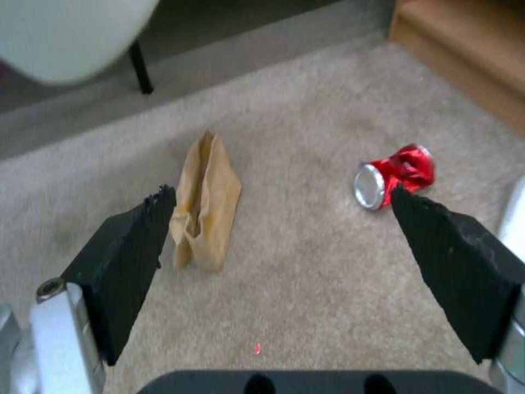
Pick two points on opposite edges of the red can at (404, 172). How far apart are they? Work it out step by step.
Actual size ≈ 12.4 cm
Edges: (354, 193), (433, 161)
Size in pixels = sqrt((433 - 354)^2 + (193 - 161)^2) = 85 px
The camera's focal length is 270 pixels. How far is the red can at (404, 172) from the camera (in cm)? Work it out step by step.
Depth = focal length * actual size / size in pixels = 270 * 12.4 / 85 = 39.4 cm
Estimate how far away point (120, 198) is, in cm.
45.2
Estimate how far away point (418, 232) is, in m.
0.104
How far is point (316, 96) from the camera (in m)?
0.570
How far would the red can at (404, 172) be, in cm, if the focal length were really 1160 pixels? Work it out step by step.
Depth = focal length * actual size / size in pixels = 1160 * 12.4 / 85 = 169.2 cm
